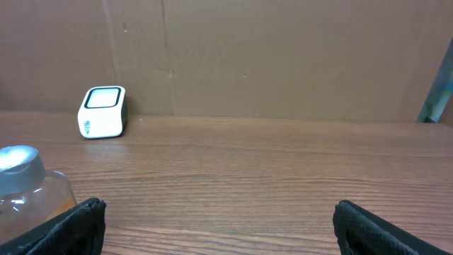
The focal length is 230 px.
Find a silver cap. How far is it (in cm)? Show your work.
Pixel: (23, 171)
Opposite edges: (22, 145), (22, 191)
Span in pixels = 191 - 145 = 46 px
Real span ≈ 3.5 cm
Depth = focal length · real span / span in pixels = 230 · 3.5 / 46 = 17.5 cm
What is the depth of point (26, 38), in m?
0.585
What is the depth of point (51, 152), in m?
0.464
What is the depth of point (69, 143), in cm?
50.0
